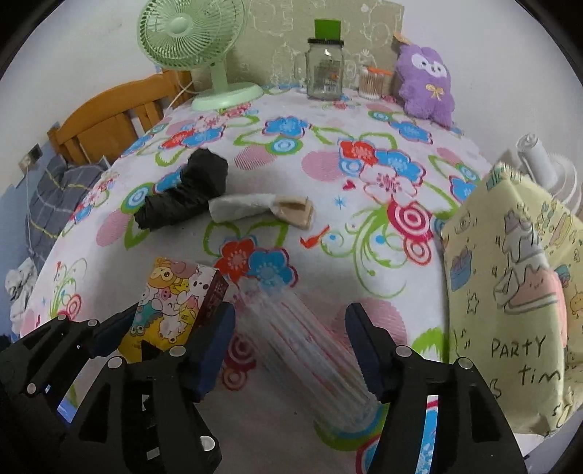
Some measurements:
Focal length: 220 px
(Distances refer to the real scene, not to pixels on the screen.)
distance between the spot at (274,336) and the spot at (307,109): 381mm
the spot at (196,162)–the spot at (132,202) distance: 121mm
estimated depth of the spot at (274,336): 140mm
